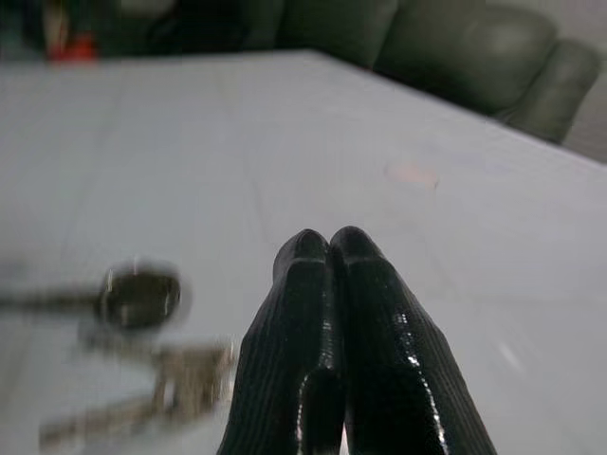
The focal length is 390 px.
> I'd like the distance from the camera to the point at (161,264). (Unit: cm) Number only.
19.3
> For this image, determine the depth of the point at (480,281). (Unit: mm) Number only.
249
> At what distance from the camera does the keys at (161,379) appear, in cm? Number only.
14.1
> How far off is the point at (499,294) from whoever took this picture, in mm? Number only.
241
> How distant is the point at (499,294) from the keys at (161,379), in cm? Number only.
20.2
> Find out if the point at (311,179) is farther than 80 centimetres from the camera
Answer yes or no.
no
